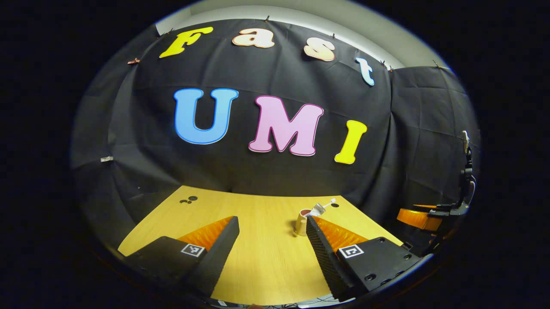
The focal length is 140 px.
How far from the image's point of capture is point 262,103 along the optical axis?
1.861 feet

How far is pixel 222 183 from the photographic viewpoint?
2.336 ft

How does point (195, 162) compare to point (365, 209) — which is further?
point (365, 209)

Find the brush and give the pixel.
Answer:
(329, 202)

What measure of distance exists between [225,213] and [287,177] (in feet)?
1.288

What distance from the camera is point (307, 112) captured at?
0.614m

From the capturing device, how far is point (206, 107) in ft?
1.746

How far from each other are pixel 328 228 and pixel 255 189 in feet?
2.197

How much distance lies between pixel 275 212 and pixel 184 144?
600 millimetres

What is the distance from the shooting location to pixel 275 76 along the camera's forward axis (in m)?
0.532

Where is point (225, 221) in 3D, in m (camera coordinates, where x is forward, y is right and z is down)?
(0.126, -0.052, 0.076)

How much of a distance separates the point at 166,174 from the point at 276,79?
82.1cm

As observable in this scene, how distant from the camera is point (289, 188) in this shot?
780 millimetres

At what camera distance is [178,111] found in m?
0.507

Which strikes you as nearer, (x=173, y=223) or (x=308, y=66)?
(x=173, y=223)

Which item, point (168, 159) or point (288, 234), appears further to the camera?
point (168, 159)

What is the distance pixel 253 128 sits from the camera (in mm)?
606

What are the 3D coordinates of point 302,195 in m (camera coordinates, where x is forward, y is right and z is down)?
(0.825, 0.177, 0.268)
